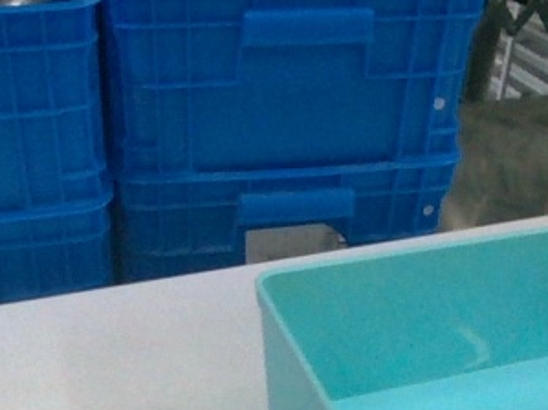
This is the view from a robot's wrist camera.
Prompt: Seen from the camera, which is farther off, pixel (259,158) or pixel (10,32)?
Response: pixel (259,158)

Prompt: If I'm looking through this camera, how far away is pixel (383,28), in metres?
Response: 0.611 m

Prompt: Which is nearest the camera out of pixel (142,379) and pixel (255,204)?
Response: pixel (142,379)

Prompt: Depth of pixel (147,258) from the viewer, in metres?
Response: 0.658 m

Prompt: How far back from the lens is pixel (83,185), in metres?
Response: 0.571 m

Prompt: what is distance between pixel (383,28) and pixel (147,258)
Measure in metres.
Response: 0.281 m

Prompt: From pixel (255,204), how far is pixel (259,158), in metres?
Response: 0.039 m

